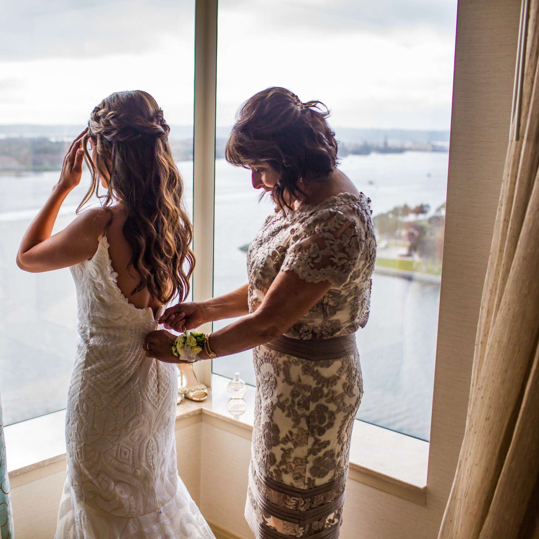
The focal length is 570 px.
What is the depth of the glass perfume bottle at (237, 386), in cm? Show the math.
Opposite edges: (236, 372), (236, 398)
Real size across the line of sight ≈ 11.9 cm
Size in pixels = 398 − 372 = 26 px
Distance = focal length × real size / size in pixels = 570 × 11.9 / 26 = 260.9 cm
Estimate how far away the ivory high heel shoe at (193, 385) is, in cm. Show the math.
Opposite edges: (190, 364), (190, 400)
Real size across the line of sight ≈ 18.1 cm
Size in pixels = 400 − 364 = 36 px
Distance = focal length × real size / size in pixels = 570 × 18.1 / 36 = 286.6 cm
